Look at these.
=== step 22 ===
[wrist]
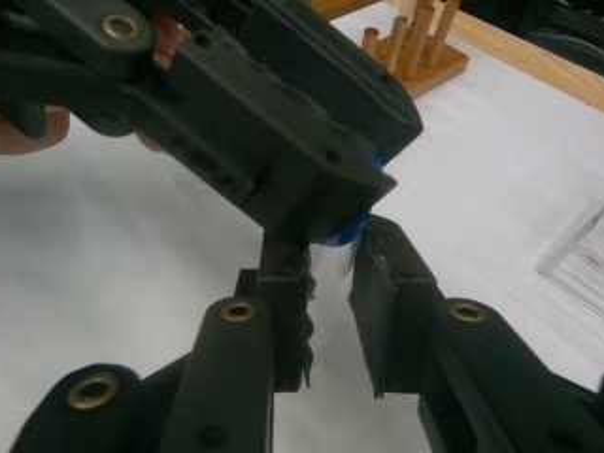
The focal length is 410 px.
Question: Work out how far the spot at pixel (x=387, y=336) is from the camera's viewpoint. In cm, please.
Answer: 7.8

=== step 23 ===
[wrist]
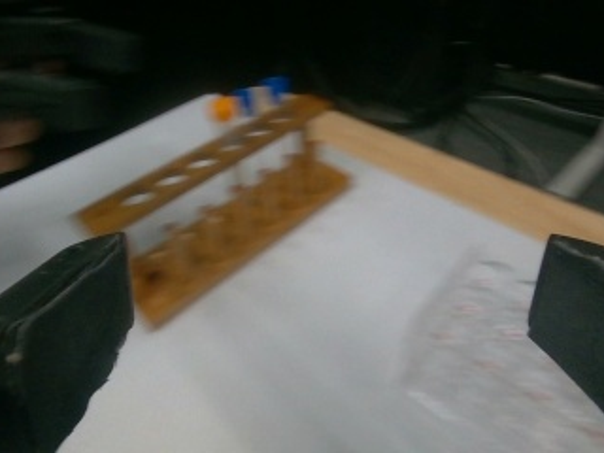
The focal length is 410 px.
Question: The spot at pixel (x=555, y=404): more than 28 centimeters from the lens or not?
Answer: no

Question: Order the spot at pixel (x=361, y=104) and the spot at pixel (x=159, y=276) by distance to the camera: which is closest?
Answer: spot at pixel (x=159, y=276)

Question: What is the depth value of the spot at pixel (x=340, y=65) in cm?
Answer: 162.4

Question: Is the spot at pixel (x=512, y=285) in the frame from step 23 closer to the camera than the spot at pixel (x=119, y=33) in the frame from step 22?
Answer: no

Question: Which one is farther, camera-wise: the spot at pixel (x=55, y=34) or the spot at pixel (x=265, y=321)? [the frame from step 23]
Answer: spot at pixel (x=265, y=321)

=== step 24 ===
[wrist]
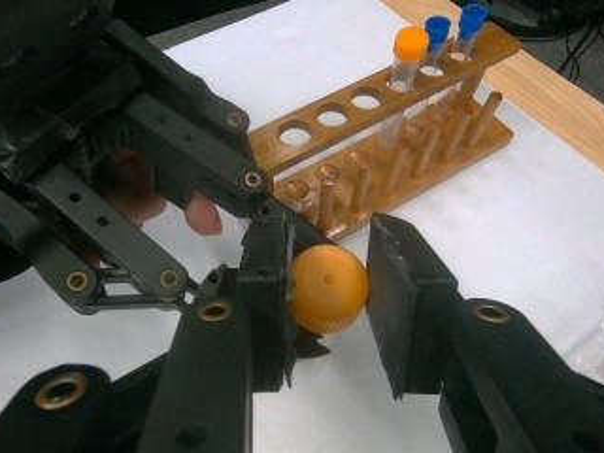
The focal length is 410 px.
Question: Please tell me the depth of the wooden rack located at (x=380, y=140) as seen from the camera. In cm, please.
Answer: 34.6

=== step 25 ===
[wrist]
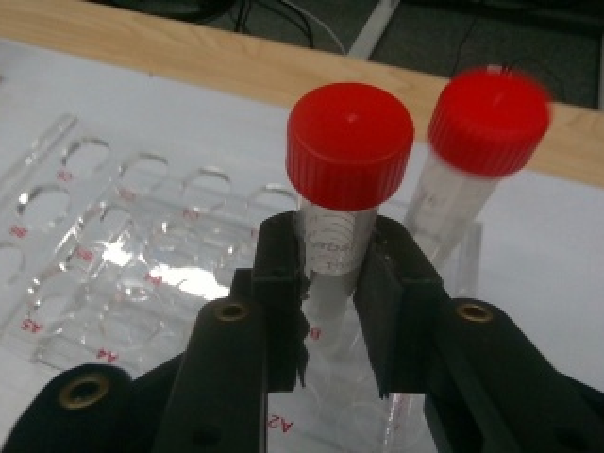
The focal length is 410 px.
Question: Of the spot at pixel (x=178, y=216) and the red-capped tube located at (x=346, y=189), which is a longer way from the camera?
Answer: spot at pixel (x=178, y=216)

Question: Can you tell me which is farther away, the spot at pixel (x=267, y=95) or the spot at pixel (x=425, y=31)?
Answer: spot at pixel (x=425, y=31)

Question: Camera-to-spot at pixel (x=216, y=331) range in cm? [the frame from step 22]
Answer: 6.5

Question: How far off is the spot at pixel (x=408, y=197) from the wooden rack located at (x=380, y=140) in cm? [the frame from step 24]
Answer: 5.3

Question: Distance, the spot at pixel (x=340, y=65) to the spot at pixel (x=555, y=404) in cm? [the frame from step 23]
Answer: 160.1

